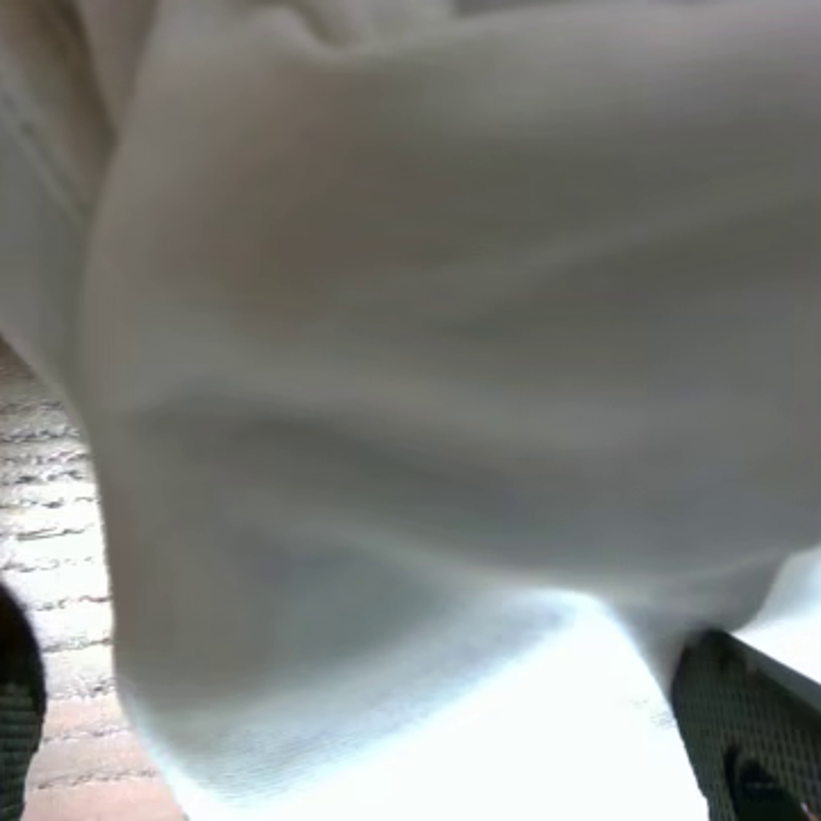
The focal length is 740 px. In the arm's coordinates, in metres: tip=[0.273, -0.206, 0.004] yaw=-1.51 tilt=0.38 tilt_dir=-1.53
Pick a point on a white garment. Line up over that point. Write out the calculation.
White garment: at (541, 309)
Where the gripper would land: (355, 673)
Error right in the picture ≈ 0.019 m
Error up in the picture ≈ 0.048 m
Picture right, in the arm's axes = (cos(yaw), sin(yaw)) = (cos(-1.51), sin(-1.51)) = (0.061, -0.998)
Picture up, in the arm's axes = (-sin(yaw), cos(yaw)) = (0.998, 0.061)
Move = error right · picture right + error up · picture up = 0.019 · (0.061, -0.998) + 0.048 · (0.998, 0.061) = (0.049, -0.016) m
New position = tip + move = (0.273, -0.206) + (0.049, -0.016) = (0.322, -0.222) m
Length of the move = √(0.049² + (-0.016)²) = 0.052 m
Lined up before moving (within 0.02 m)? 0.052 ≥ 0.02, so no
